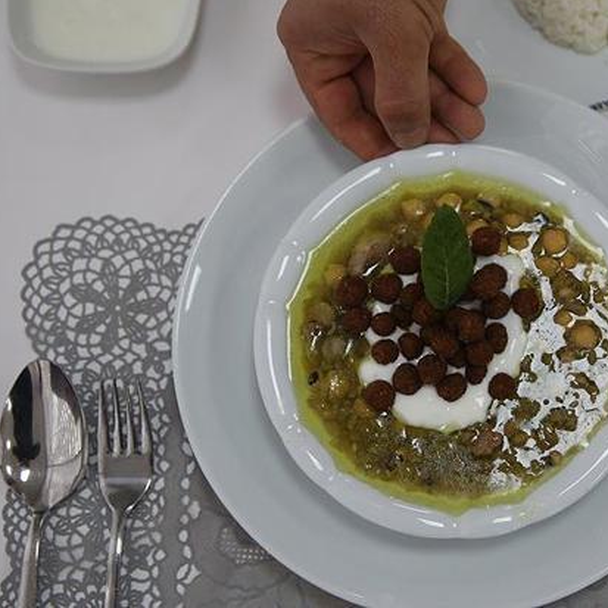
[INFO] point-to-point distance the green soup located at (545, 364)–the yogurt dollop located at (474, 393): 4 cm.
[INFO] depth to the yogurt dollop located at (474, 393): 56 cm.
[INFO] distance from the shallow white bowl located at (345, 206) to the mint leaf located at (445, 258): 8 cm.
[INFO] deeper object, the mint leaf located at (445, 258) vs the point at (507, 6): The point at (507, 6).
